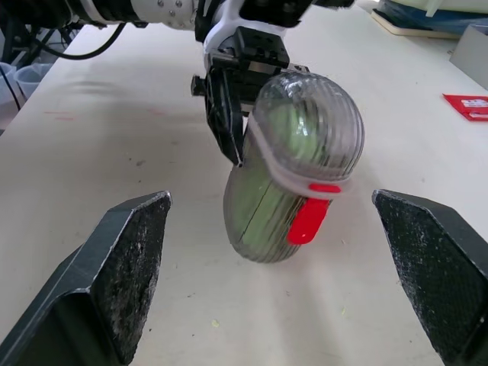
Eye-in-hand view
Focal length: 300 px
Operator: is the lid thinner than 4 centimeters across
Robot: No.
Operator: In this picture, how far from the camera is the lid (centimeters)? Number only.
Robot: 13.0
